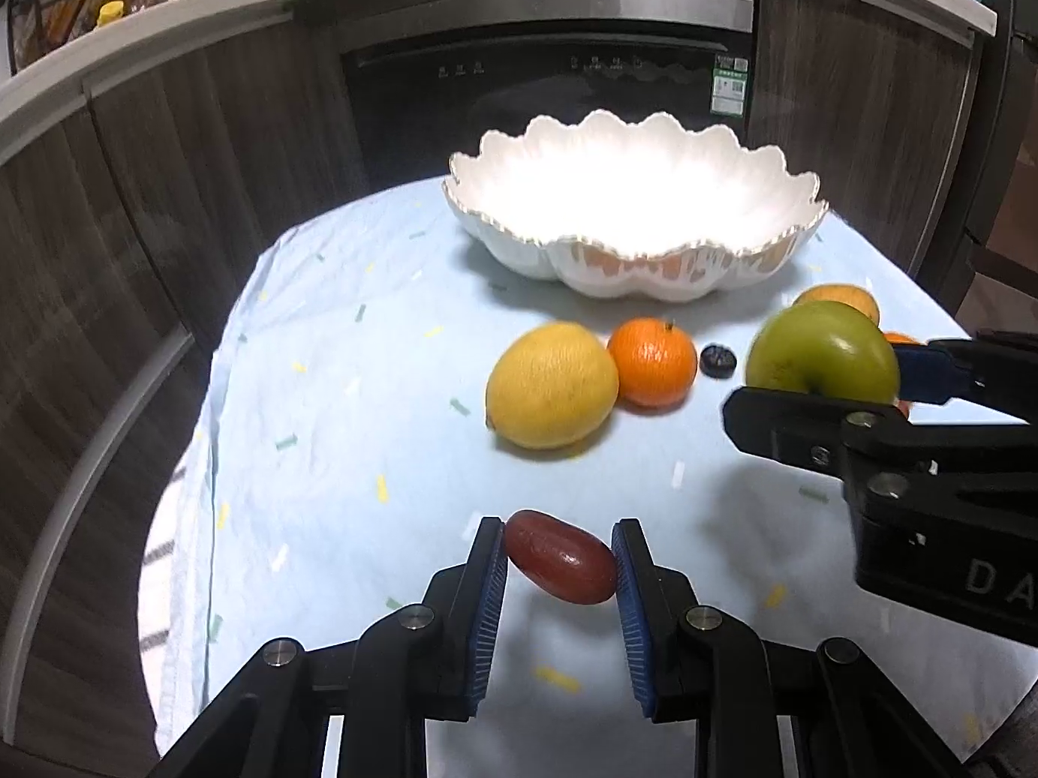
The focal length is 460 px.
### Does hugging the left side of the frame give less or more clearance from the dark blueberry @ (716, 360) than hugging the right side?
more

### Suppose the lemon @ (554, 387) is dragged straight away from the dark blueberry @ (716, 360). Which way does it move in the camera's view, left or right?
left

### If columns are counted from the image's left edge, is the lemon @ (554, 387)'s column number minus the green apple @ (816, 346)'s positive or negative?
negative

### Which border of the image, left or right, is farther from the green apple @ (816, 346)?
left

